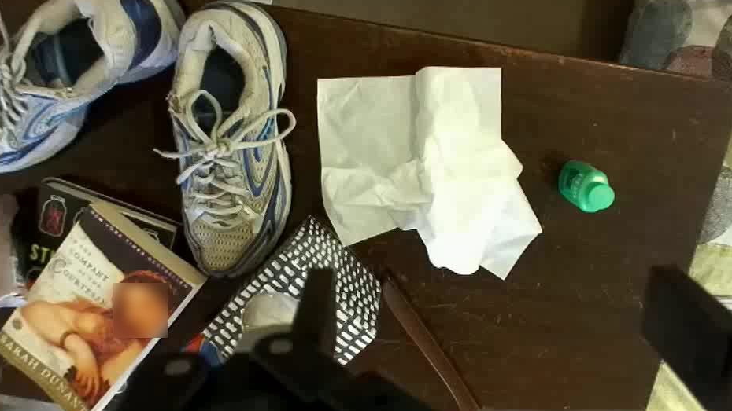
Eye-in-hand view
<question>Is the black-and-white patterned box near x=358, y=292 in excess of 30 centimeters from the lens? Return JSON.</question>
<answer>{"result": true}</answer>
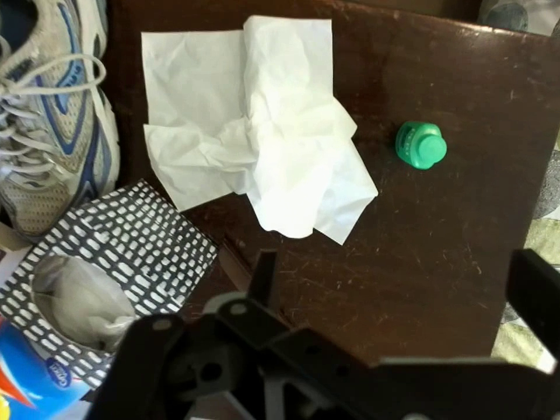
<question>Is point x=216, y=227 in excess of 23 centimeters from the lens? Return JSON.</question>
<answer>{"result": true}</answer>
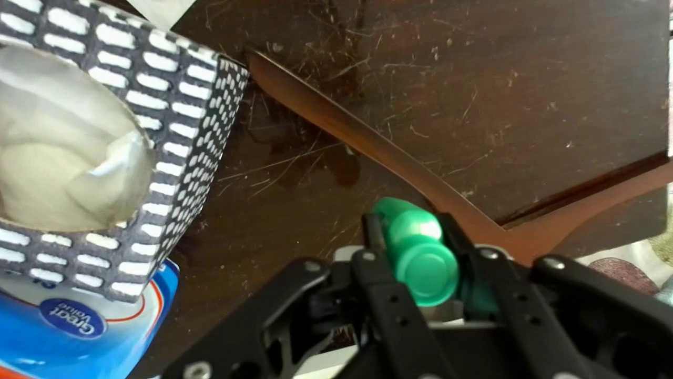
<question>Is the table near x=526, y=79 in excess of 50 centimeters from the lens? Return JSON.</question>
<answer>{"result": false}</answer>
